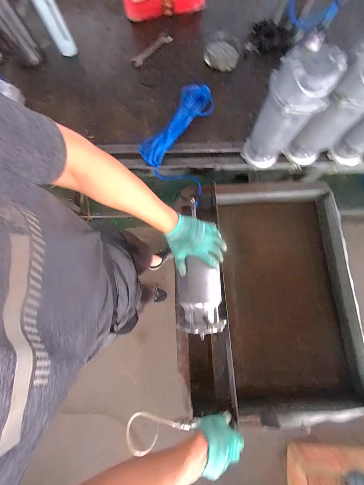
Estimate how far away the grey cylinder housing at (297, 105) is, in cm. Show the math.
Opposite edges: (331, 45), (245, 162)
Actual size across the view ≈ 43.0 cm
Apparent size = √((331 − 245)² + (162 − 45)²) = 145 px
Focal length ≈ 180 px
Depth = focal length × actual size ÷ apparent size = 180 × 43.0 ÷ 145 = 53.4 cm
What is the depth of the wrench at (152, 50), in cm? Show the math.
Opposite edges: (132, 64), (170, 35)
Actual size across the view ≈ 20.8 cm
Apparent size = √((170 − 132)² + (64 − 35)²) = 48 px
Depth = focal length × actual size ÷ apparent size = 180 × 20.8 ÷ 48 = 78.0 cm
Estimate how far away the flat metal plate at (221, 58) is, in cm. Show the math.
Opposite edges: (203, 56), (239, 56)
Actual size across the view ≈ 14.8 cm
Apparent size = 239 − 203 = 36 px
Depth = focal length × actual size ÷ apparent size = 180 × 14.8 ÷ 36 = 74.0 cm
